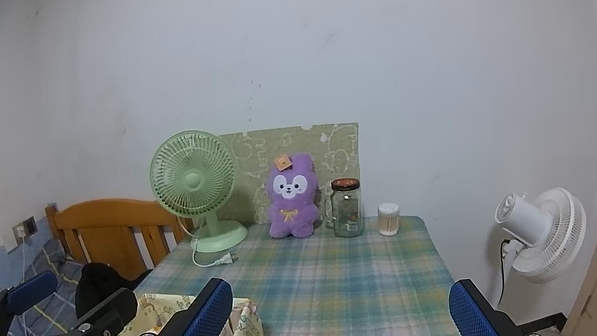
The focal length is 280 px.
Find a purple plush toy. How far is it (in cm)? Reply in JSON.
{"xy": [290, 187], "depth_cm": 71.7}
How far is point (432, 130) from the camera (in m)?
0.742
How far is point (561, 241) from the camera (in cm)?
54.4
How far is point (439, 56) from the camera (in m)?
0.666
